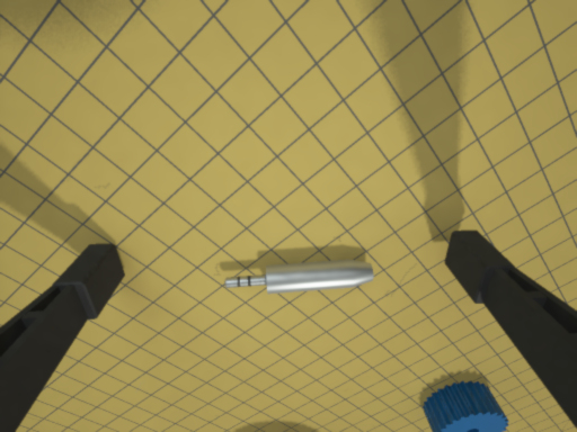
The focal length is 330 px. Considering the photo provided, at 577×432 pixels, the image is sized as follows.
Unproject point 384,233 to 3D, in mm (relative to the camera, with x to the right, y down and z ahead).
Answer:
(32, 6, 110)

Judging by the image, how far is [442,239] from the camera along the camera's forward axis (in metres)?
0.113

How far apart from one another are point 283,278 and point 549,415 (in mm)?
193

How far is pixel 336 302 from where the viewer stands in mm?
125

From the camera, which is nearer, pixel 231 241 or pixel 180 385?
pixel 231 241

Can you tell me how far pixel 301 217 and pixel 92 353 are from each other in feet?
0.333

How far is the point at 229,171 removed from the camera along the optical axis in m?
0.094

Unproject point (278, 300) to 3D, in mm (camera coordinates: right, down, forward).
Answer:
(-4, 32, 123)

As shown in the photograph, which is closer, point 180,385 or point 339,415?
point 180,385

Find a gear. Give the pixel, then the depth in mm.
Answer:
(464, 410), 151 mm

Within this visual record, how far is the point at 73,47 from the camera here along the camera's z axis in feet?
0.248

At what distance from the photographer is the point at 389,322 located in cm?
13.4

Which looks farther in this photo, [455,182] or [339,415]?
[339,415]

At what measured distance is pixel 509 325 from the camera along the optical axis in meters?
0.082

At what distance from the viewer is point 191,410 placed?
0.510 ft

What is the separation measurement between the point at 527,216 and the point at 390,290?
0.053 meters

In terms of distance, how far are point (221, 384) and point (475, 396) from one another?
0.119 m

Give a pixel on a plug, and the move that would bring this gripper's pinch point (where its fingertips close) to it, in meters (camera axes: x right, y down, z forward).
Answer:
[308,276], offset (0.007, 0.007, 0.000)

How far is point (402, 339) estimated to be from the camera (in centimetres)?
14.0
